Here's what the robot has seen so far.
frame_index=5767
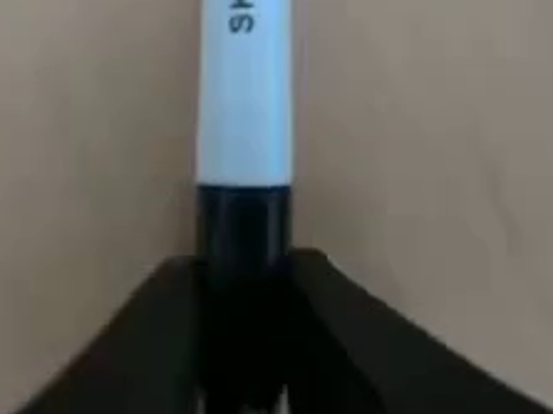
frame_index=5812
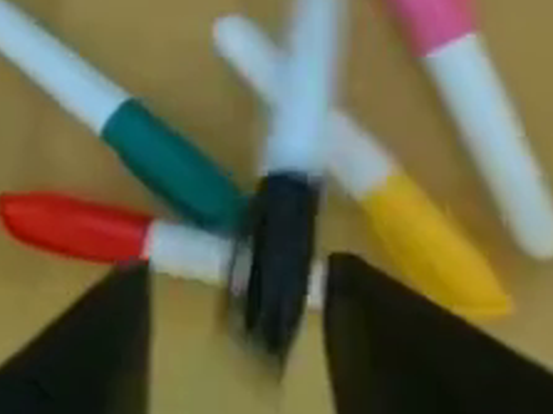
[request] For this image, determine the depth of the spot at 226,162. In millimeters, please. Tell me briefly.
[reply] Its depth is about 189 mm.
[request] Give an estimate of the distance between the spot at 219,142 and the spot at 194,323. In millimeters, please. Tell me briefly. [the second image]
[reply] Approximately 43 mm.
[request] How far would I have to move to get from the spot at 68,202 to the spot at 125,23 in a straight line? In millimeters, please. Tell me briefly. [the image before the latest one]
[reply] Close to 20 mm.
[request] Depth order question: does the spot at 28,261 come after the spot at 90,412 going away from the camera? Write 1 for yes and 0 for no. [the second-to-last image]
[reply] 1
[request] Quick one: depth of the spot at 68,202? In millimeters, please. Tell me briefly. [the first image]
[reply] It's 84 mm away.
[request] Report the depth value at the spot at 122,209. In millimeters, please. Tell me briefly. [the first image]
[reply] Estimated at 85 mm.
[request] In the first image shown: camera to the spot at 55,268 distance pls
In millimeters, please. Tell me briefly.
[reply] The spot at 55,268 sits about 86 mm away.
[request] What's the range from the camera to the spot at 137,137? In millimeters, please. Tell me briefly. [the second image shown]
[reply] Estimated at 180 mm.
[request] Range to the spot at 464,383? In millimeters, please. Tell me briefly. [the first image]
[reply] Roughly 73 mm.
